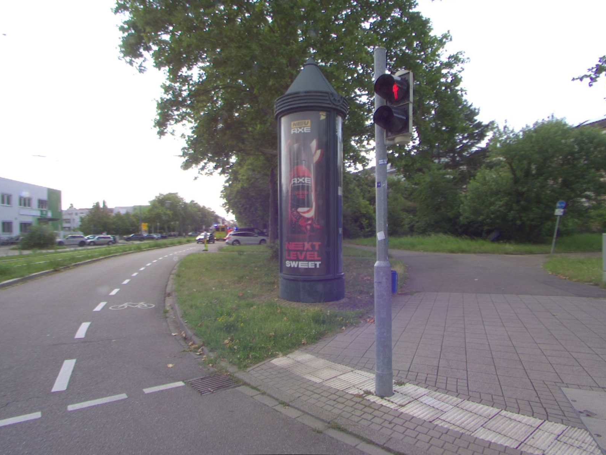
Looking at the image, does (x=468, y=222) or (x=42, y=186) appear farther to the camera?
(x=42, y=186)

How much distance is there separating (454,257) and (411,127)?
18.6 metres

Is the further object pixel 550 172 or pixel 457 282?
pixel 550 172

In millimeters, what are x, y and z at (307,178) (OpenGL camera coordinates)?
(90, 1004, -8048)

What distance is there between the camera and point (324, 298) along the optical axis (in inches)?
313

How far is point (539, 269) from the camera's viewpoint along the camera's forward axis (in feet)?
48.7

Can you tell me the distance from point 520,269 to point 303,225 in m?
11.2

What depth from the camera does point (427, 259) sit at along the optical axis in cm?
1915

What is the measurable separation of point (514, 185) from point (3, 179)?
61282 mm

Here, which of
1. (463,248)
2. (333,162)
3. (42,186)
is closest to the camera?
(333,162)

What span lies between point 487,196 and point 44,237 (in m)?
45.4

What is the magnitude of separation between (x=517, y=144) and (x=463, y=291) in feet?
59.8

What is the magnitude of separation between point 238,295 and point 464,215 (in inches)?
991

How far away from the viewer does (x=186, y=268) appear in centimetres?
1425

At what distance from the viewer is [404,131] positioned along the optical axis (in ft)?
11.0

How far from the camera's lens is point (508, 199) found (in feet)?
84.1

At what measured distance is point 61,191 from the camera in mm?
67261

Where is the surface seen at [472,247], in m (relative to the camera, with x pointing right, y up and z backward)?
(10.66, -1.25, -23.89)

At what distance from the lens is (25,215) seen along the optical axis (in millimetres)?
56061

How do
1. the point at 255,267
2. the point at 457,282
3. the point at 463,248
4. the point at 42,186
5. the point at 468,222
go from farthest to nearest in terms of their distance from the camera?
the point at 42,186, the point at 468,222, the point at 463,248, the point at 255,267, the point at 457,282

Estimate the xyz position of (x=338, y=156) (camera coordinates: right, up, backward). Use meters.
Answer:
(0.78, 1.52, -8.32)

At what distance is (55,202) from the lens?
65059mm

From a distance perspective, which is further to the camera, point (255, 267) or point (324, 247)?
point (255, 267)
